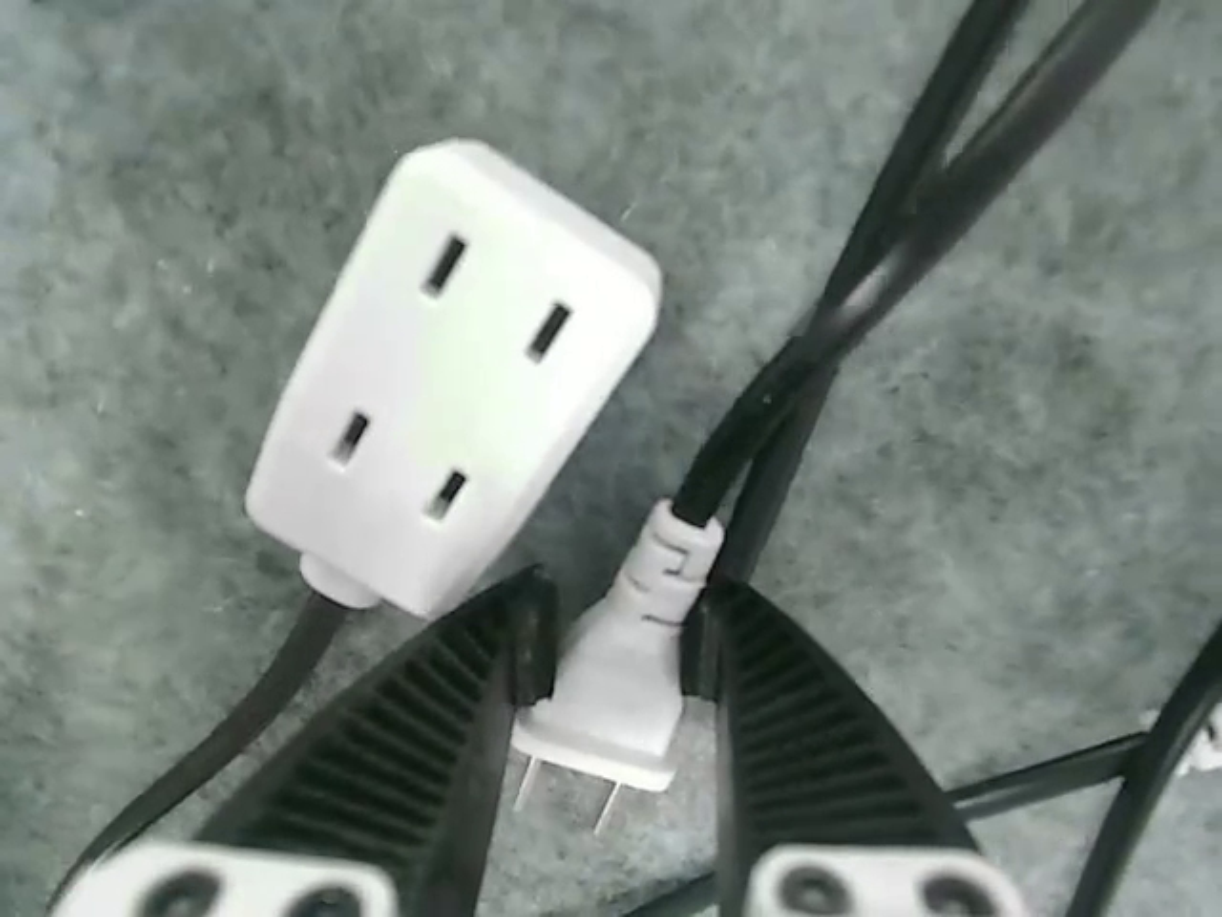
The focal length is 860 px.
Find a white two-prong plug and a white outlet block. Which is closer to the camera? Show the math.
White two-prong plug: pixel (606, 692), depth ≈ 11.3 cm
White outlet block: pixel (451, 373), depth ≈ 8.8 cm
Compare the depths: 8.8 < 11.3
Closer to the camera: white outlet block
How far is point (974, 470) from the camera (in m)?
0.112
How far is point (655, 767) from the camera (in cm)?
11.3
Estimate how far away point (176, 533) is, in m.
0.118
